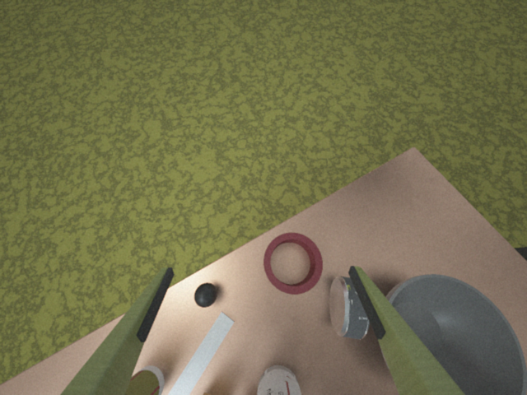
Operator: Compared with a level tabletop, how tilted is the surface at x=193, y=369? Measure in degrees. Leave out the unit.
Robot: 0
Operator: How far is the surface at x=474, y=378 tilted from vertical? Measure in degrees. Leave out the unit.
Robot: 33
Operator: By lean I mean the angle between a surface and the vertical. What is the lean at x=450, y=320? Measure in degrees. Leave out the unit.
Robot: 43
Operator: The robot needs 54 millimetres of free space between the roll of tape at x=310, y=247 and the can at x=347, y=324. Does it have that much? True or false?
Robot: false
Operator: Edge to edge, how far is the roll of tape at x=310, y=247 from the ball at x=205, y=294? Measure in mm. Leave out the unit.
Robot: 91
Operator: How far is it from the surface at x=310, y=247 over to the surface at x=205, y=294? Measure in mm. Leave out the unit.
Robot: 192
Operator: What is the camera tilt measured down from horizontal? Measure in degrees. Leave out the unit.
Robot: 70
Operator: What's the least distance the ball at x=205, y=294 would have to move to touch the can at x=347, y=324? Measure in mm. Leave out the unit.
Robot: 197
